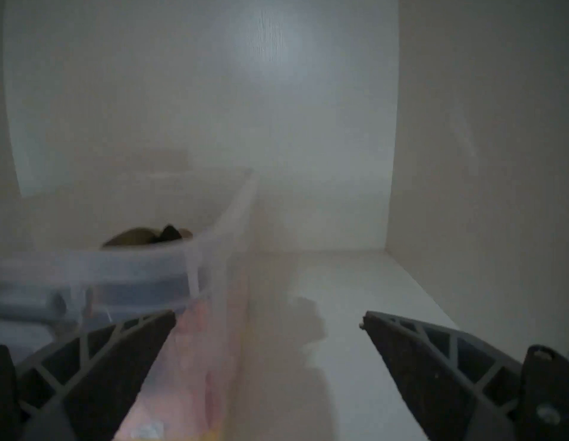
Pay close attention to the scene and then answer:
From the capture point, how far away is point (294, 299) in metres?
0.462

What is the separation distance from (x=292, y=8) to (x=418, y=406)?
0.695m

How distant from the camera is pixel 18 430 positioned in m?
0.038

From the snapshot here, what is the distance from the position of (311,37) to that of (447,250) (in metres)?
0.497

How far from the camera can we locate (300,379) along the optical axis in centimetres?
30.4

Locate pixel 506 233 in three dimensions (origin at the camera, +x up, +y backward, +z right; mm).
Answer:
(-15, -342, 282)

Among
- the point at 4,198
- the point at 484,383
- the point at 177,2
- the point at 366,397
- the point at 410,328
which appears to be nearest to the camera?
the point at 484,383

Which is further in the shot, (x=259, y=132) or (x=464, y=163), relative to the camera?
(x=259, y=132)

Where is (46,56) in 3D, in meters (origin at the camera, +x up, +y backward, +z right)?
(0.389, -0.563, -0.553)

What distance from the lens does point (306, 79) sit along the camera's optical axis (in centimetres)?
61.6

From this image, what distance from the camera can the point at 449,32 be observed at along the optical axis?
0.419m

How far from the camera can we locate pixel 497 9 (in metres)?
0.304

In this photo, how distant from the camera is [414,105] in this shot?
56.2cm

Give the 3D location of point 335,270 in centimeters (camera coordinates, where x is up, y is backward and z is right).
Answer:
(-9.6, -55.9, 10.0)

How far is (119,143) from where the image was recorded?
638 millimetres

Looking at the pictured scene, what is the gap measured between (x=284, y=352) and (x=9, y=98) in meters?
0.868

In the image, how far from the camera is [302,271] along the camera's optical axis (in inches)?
21.99

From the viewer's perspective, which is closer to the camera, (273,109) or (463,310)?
(463,310)

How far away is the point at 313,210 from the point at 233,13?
1.520ft

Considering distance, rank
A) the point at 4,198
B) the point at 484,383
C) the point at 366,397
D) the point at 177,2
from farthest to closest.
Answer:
the point at 4,198 → the point at 177,2 → the point at 366,397 → the point at 484,383

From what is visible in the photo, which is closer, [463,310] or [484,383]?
[484,383]

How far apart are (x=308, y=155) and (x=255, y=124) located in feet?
0.450

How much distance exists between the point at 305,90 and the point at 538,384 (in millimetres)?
657
